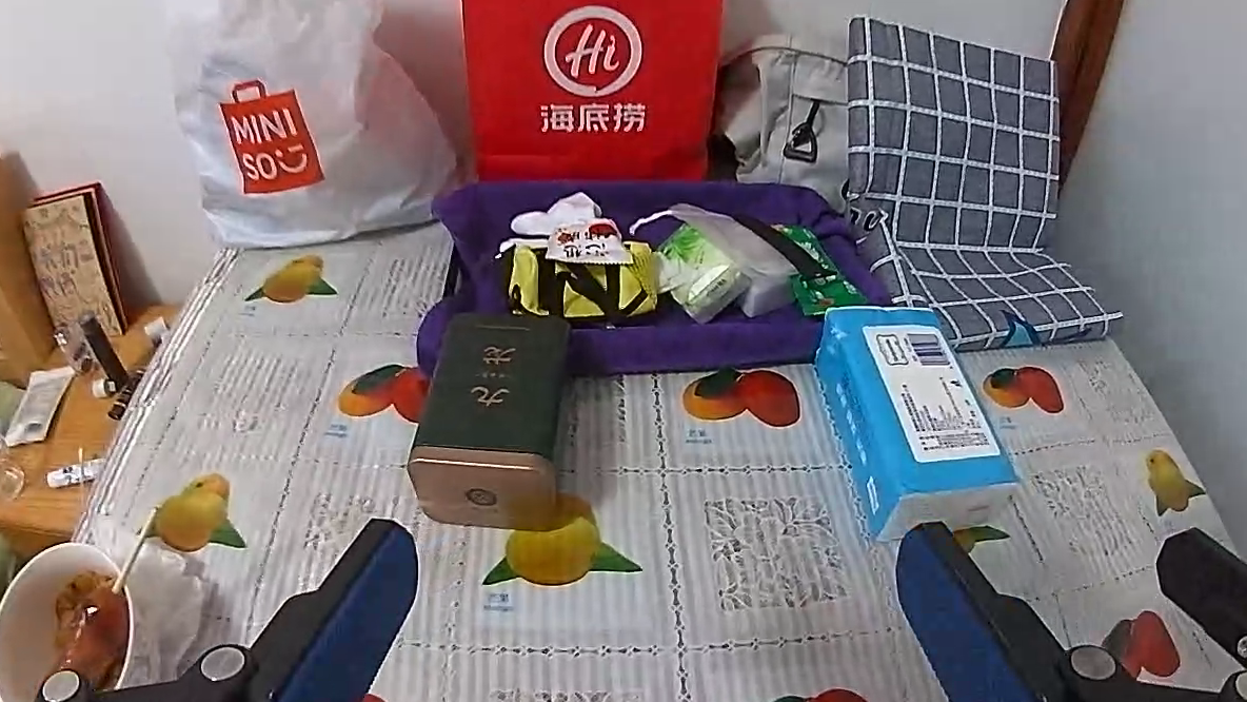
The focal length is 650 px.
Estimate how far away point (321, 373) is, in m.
0.44
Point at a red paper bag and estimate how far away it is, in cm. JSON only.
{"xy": [589, 15], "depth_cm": 49.7}
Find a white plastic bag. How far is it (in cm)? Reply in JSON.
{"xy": [313, 139], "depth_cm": 45.0}
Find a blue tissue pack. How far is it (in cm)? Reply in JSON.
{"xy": [922, 448], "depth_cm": 35.5}
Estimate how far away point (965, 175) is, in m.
0.57
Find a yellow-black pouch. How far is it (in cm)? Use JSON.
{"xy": [541, 287], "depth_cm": 46.2}
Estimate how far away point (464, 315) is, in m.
0.40
